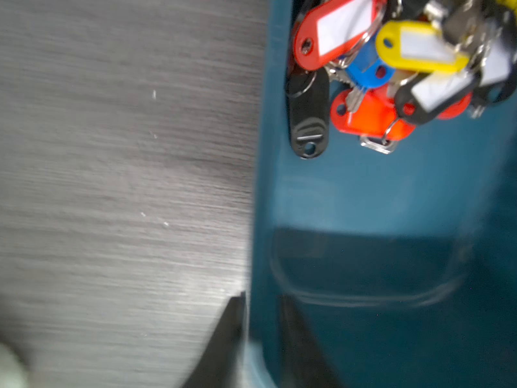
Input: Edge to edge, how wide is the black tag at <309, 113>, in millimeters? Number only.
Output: 21
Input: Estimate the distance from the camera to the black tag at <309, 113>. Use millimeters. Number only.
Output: 109
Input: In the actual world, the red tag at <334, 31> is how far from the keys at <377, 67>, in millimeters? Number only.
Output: 28
